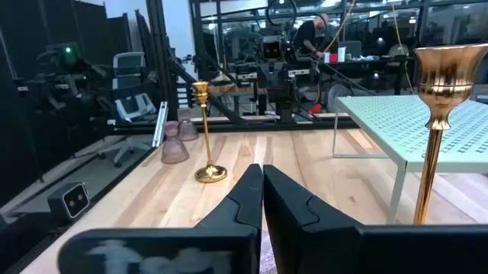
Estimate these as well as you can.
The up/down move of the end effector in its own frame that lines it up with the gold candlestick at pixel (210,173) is 19.3 cm down.
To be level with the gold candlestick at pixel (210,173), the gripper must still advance 34.8 cm.
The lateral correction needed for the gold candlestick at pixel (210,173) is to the left.
